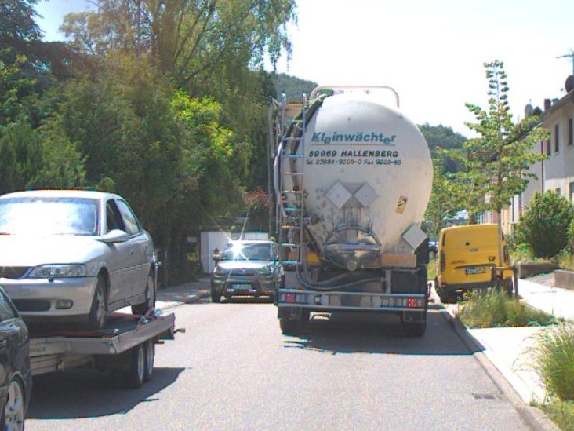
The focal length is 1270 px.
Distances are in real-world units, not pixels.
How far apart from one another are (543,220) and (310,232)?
33.2 meters

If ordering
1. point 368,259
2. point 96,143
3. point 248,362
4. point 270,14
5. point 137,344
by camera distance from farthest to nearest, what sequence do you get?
point 270,14 → point 96,143 → point 368,259 → point 248,362 → point 137,344

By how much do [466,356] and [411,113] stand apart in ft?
12.8

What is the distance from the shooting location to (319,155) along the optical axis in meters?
19.2

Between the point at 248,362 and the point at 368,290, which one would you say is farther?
the point at 368,290

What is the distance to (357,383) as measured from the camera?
14223 millimetres

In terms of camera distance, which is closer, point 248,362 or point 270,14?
point 248,362

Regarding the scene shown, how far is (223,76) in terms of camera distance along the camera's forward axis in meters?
50.7

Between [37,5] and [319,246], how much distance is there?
22.2 m

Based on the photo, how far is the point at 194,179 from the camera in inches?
1543

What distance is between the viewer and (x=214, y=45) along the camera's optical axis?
5230 centimetres

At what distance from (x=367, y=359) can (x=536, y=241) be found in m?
35.9

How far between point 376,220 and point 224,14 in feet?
105

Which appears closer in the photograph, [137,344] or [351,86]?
[137,344]

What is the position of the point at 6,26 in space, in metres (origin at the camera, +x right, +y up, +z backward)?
(-8.47, 5.43, -38.64)

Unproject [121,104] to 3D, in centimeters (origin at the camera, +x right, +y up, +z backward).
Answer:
(-458, 294, -3543)

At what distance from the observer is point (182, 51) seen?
51933 millimetres

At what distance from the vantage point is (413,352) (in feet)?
60.4

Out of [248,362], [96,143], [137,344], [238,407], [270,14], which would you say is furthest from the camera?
[270,14]

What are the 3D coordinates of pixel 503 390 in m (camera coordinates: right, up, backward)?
(2.34, -1.81, -13.62)

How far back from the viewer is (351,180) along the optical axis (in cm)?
1910

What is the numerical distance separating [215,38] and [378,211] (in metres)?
34.0

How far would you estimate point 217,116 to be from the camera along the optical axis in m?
41.8
